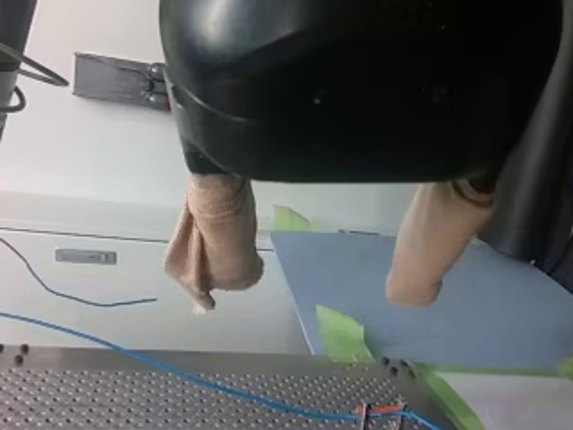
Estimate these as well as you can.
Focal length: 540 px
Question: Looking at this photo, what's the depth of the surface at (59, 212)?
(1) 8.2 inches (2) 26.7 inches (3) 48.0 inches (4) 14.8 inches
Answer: (3) 48.0 inches

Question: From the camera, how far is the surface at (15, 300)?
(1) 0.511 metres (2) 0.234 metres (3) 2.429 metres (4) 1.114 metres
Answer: (4) 1.114 metres

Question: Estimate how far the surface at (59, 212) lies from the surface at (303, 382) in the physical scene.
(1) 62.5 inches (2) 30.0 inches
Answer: (2) 30.0 inches

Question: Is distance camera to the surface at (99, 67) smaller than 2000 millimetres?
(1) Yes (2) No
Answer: (1) Yes

